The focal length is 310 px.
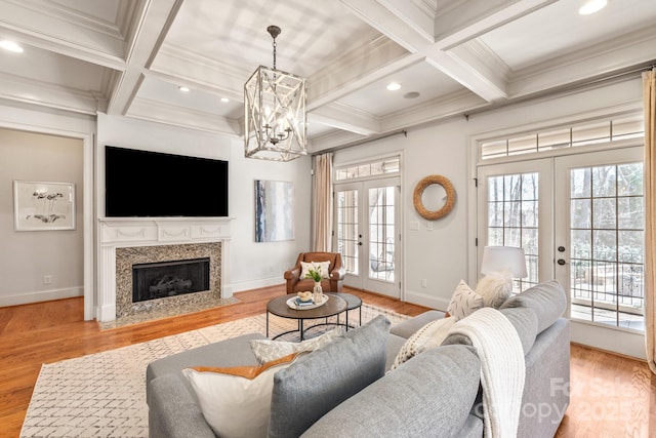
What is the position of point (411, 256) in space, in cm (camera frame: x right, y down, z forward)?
(125, 57, 465)

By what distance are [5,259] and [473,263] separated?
661 cm

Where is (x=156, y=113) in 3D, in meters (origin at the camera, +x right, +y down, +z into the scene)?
(-2.26, -1.39, 4.09)

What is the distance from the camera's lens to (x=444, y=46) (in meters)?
2.36

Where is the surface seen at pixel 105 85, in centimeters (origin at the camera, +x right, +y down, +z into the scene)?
(-254, -152, 354)

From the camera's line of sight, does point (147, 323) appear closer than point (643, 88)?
No

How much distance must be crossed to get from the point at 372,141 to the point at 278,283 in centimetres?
314

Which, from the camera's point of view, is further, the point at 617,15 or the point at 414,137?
the point at 414,137

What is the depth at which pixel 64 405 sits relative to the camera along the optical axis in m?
2.19

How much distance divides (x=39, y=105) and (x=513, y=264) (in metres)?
5.25

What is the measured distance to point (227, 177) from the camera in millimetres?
4969

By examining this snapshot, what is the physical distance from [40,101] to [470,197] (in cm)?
517

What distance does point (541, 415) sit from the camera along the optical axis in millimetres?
1625

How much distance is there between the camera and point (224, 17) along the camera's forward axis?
237 cm

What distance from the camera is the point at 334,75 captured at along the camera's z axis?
3.14m

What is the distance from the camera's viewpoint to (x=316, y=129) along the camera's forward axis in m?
5.40

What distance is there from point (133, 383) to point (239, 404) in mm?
2034

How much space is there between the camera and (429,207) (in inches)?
174

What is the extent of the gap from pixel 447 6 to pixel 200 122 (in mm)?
3532

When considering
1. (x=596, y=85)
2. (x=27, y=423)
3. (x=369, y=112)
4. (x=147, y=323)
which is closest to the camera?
(x=27, y=423)

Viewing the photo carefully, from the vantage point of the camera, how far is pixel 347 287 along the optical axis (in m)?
5.73

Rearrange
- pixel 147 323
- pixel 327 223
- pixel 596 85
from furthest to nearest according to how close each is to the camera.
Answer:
pixel 327 223 > pixel 147 323 > pixel 596 85

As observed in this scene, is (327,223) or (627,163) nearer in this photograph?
(627,163)
